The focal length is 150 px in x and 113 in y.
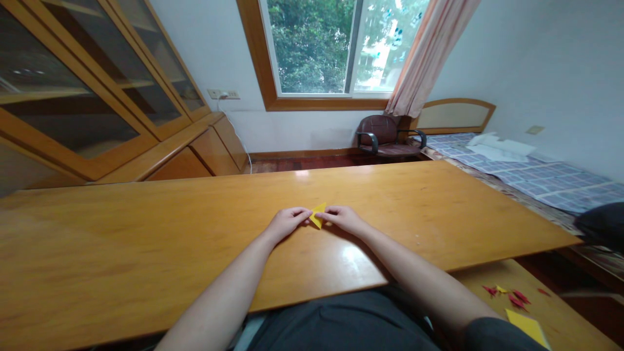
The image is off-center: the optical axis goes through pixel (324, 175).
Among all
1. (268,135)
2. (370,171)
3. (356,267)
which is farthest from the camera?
(268,135)

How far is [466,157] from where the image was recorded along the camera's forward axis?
138.5 centimetres

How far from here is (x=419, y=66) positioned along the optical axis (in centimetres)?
130.7

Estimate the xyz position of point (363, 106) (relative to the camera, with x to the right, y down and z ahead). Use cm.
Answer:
(42.0, -98.1, 164.4)

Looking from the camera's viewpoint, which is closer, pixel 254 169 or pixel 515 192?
pixel 515 192

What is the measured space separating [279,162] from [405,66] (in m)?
1.790

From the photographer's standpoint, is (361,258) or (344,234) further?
(344,234)

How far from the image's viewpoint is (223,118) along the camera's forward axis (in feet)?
4.528

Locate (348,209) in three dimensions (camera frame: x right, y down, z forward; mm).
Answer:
(60, 117, 390)

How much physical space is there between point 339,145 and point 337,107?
575mm

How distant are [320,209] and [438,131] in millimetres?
2138

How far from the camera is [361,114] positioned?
1693 mm

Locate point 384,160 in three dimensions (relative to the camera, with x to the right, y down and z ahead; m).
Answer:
(0.792, -0.252, 2.001)

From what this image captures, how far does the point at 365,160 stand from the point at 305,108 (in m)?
1.068

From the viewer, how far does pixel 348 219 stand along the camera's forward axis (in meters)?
0.372

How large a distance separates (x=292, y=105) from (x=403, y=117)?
1.212 m

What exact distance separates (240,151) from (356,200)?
63.56 inches

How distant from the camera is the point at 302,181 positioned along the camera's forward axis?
0.606 m

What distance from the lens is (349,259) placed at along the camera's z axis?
35.1cm

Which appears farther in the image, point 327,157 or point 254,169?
point 327,157

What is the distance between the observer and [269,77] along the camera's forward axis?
1.307m

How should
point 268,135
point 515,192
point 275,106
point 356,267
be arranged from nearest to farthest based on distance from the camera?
point 356,267, point 515,192, point 275,106, point 268,135

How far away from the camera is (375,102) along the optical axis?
159.9 cm
